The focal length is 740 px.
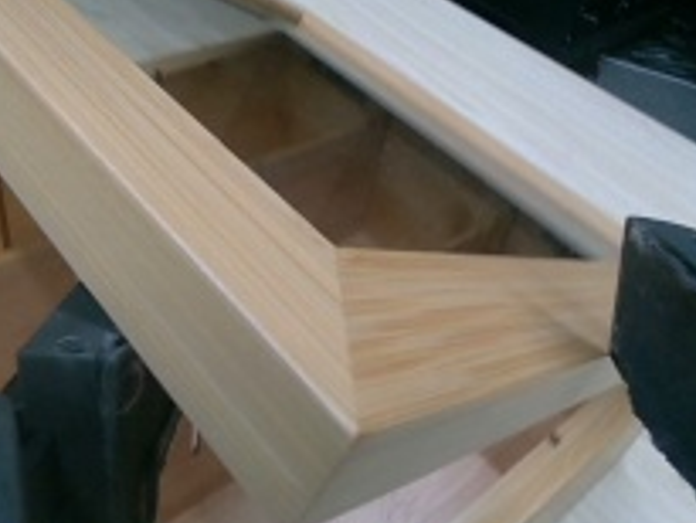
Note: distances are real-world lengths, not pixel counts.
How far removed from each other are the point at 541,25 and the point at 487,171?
5.144 ft

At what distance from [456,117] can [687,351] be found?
23.6 centimetres

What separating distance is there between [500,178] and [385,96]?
0.066m

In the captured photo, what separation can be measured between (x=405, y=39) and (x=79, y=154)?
0.471 meters

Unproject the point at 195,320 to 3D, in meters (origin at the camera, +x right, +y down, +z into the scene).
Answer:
(-0.015, 0.006, 0.073)

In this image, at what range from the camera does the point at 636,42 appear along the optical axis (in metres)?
1.983

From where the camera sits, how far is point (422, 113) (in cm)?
30.6

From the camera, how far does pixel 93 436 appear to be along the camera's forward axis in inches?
2.87

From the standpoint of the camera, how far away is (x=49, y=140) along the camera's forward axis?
8.6 cm

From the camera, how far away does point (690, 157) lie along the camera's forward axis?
18.71 inches

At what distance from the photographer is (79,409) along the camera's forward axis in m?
0.072

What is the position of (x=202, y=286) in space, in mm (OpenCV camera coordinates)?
(-14, 2, 72)

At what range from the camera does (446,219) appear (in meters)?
0.300

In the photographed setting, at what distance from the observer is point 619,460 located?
0.294m

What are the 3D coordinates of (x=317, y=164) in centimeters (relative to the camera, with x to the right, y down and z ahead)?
(-1.2, -3.8, 29.1)

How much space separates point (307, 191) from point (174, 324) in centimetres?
22.3

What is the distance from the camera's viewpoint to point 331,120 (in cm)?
31.6
